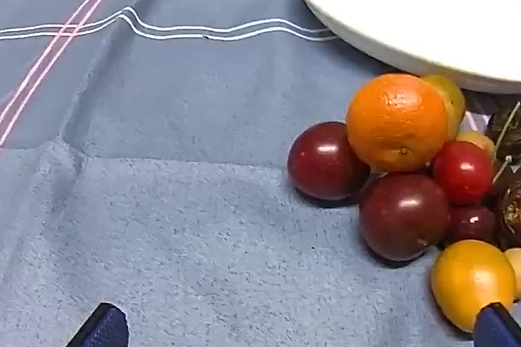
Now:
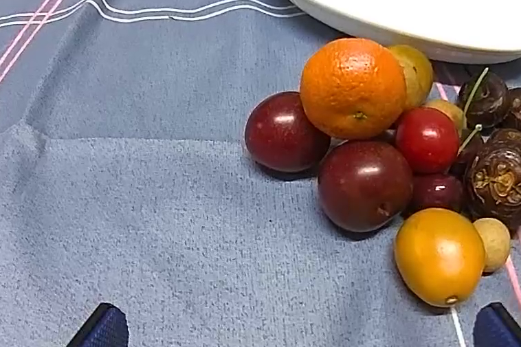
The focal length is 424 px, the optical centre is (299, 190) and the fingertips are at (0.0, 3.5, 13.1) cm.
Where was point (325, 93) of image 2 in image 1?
[373, 128]
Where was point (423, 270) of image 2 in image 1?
[459, 298]
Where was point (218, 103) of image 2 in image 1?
[257, 127]
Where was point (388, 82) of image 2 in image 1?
[433, 119]
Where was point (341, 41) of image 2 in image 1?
[388, 77]
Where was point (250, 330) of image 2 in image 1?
out of view
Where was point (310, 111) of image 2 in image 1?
[356, 144]
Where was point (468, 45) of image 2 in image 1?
[498, 76]
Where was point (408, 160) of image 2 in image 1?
[446, 193]
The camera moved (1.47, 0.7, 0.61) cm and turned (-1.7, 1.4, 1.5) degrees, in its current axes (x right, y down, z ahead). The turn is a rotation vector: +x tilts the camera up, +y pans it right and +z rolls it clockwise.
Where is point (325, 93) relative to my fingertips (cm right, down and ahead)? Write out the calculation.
Same point in image 1: (373, 128)
Lens distortion: small
Without the rotation = (373, 128) rotated by (1.7, -1.4, -1.5) degrees = (361, 114)
Parallax in x = 361 - 325 = 36 px
Pixels from centre = 361 - 299 = 62 px
Depth = (focal length * move right - pixels from centre * move ahead) / parallax = (424 * 1.47 - 62 * 0.61) / 36 = (623.28 - 37.82) / 36 = 585.46 / 36 = 16.3 cm
Right of the camera = (x - centre x) * depth / focal length = (325 - 299) * 16.3 / 424 = 1.0 cm
Down from the camera = (y - centre y) * depth / focal length = (93 - 190) * 16.3 / 424 = -3.7 cm
Offset = (right, down, depth) - fingertips = (1.0, -3.7, 16.3) - (0.0, 3.5, 13.1) = (1.0, -7.2, 3.2) cm
Between the fingers? no
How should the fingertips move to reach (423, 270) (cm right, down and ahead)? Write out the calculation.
Same point in image 1: (459, 298)
Lens distortion: too large to triangulate
Depth by eye: about 15.1 cm
Right of the camera: about 4.6 cm
Down from the camera: about 3.0 cm
Offset = (right, down, depth) - fingertips = (4.6, 3.0, 15.1) - (0.0, 3.5, 13.1) = (4.6, -0.5, 2.0) cm
Between the fingers? no
